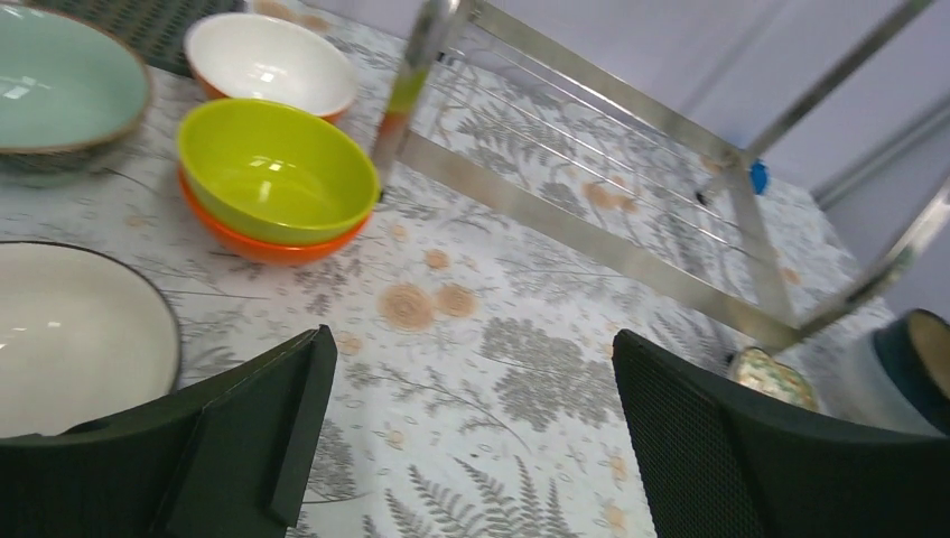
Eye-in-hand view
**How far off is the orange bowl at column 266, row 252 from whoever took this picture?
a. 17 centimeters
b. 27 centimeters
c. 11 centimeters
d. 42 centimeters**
b. 27 centimeters

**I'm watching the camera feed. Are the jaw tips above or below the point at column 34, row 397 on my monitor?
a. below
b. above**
b. above

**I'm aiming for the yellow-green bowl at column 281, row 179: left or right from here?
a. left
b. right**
a. left

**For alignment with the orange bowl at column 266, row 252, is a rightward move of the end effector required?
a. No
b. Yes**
a. No

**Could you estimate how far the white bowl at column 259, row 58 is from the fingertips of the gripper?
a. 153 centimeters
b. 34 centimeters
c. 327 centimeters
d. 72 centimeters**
b. 34 centimeters

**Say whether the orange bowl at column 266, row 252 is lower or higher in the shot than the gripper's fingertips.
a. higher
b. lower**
a. higher

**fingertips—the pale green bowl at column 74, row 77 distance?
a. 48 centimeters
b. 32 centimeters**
b. 32 centimeters

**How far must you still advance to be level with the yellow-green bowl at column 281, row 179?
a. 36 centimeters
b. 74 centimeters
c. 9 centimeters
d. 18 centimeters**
d. 18 centimeters

